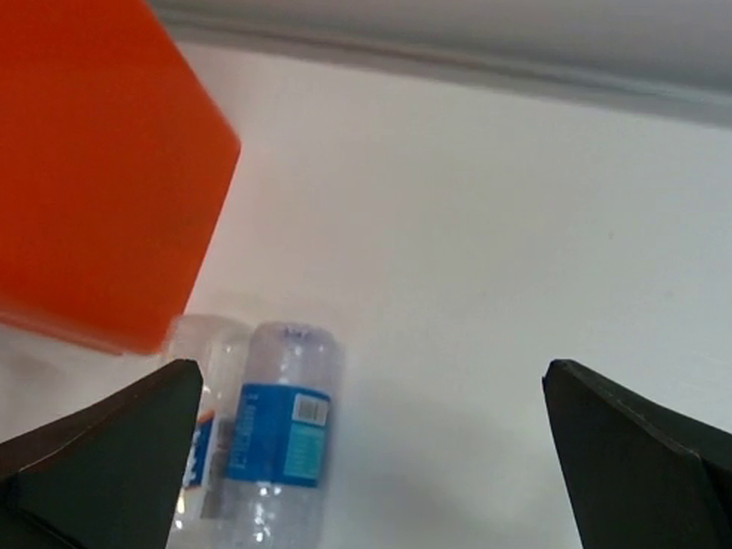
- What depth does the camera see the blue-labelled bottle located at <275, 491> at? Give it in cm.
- 36.6cm
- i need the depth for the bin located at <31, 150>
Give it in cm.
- 33.7cm
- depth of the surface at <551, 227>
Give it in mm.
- 439mm
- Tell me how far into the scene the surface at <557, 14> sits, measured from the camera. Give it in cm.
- 46.5cm
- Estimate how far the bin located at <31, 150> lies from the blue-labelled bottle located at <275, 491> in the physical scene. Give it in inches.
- 9.8in
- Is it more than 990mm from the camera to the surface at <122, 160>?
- no
